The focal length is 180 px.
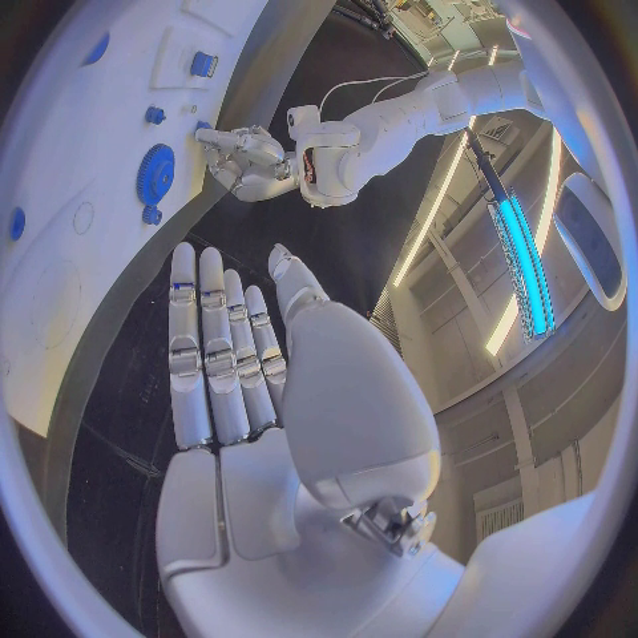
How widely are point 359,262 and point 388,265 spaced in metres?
0.25

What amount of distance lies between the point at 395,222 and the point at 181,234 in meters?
1.21

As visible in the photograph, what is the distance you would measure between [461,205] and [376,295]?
2.65m

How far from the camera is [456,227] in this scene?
2.23 m

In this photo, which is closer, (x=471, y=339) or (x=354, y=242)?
(x=354, y=242)

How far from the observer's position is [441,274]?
2.25 metres

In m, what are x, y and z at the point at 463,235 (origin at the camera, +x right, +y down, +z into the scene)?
(2.464, -1.089, 2.208)

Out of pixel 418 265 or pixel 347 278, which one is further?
pixel 418 265

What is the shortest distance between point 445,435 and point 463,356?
1.02 m

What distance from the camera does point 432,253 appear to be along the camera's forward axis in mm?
2289

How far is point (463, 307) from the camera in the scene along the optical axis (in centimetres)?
206.5

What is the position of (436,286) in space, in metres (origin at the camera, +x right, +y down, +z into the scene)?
(1.855, -0.388, 2.299)

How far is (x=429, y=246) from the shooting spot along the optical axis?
7.499ft

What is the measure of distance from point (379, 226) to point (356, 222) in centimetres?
17.3

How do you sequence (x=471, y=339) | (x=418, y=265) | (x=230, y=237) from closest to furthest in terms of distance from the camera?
(x=230, y=237)
(x=471, y=339)
(x=418, y=265)

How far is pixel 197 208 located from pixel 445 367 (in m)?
2.77

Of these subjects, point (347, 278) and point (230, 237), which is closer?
point (230, 237)

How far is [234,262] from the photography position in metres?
0.83

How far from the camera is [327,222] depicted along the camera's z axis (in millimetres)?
955

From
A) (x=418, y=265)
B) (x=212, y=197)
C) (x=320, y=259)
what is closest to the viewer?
(x=212, y=197)

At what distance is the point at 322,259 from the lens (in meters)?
1.02

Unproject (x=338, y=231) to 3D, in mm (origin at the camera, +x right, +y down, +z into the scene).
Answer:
(147, -405, 991)

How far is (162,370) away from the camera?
0.56 m
